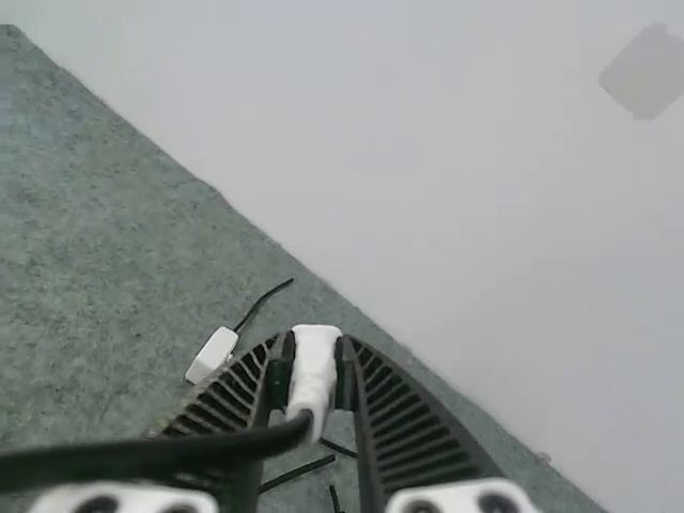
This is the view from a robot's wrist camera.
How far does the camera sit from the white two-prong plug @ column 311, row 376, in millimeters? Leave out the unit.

114

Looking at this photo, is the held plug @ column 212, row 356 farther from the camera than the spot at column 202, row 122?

no

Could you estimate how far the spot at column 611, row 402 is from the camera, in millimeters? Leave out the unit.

486

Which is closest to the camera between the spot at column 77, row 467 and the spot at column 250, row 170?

spot at column 77, row 467

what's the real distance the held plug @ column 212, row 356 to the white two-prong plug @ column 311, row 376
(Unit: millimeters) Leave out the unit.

297

